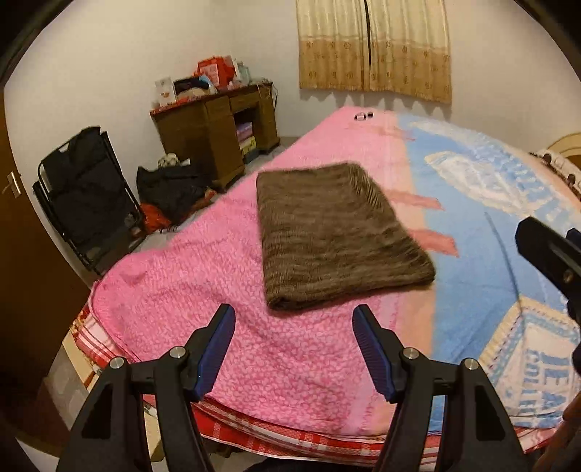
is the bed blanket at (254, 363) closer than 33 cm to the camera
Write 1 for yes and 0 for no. 1
